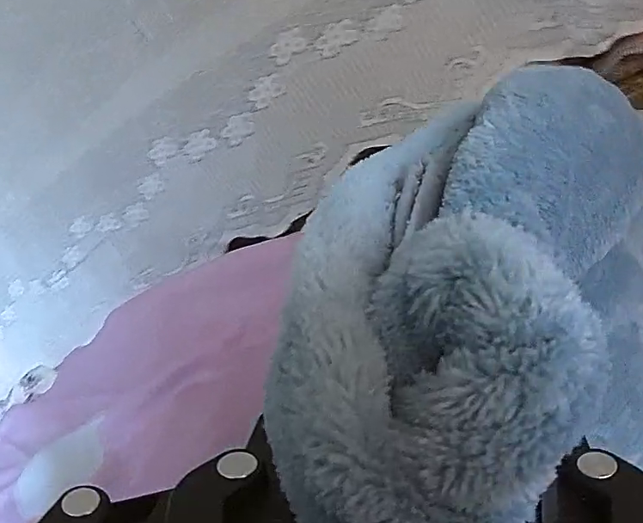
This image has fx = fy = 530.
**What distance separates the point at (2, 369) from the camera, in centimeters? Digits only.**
89.2

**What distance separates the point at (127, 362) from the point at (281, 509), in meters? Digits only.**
0.567

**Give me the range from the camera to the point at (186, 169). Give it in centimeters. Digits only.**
69.5

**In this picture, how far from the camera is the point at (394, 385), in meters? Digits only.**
0.072

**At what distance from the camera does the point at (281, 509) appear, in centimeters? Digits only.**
7.7

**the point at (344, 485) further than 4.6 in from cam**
No.

